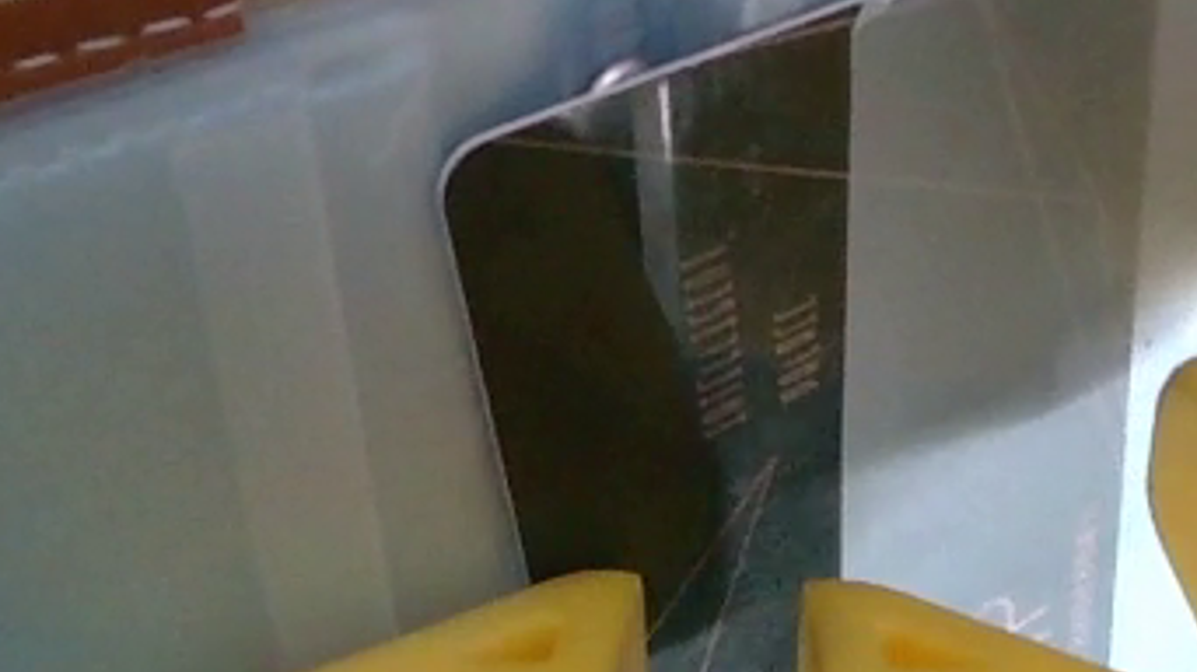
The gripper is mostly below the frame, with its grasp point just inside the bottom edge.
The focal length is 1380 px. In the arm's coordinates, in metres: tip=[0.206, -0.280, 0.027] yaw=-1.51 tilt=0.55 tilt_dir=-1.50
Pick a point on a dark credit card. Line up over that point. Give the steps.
Dark credit card: pixel (635, 344)
Going straight down, the gripper lands at: (667, 574)
Gap right in the image ~ -0.002 m
Gap up in the image ~ 0.019 m
Image right, in the arm's axes = (cos(yaw), sin(yaw)) = (cos(-1.51), sin(-1.51)) = (0.061, -0.998)
Image up, in the arm's axes = (-sin(yaw), cos(yaw)) = (0.998, 0.061)
Move = gap right * image right + gap up * image up = -0.002 * (0.061, -0.998) + 0.019 * (0.998, 0.061) = (0.019, 0.003) m
Goal = tip + move = (0.206, -0.280) + (0.019, 0.003) = (0.225, -0.277) m
Length of the move = sqrt(0.019**2 + 0.003**2) = 0.019 m
Lined up to begin with (within 0.02 m)? 0.019 < 0.02, so yes
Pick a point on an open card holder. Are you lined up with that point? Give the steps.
Open card holder: pixel (5, 379)
Going straight down, the gripper lands at: (667, 574)
Gap right in the image ~ -0.038 m
Gap up in the image ~ 0.028 m
Image right, in the arm's axes = (cos(yaw), sin(yaw)) = (cos(-1.51), sin(-1.51)) = (0.061, -0.998)
Image up, in the arm's axes = (-sin(yaw), cos(yaw)) = (0.998, 0.061)
Move = gap right * image right + gap up * image up = -0.038 * (0.061, -0.998) + 0.028 * (0.998, 0.061) = (0.026, 0.040) m
Goal = tip + move = (0.206, -0.280) + (0.026, 0.040) = (0.232, -0.240) m
Length of the move = sqrt(0.026**2 + 0.040**2) = 0.048 m
Lined up (within 0.02 m)? 0.048 >= 0.02, so no
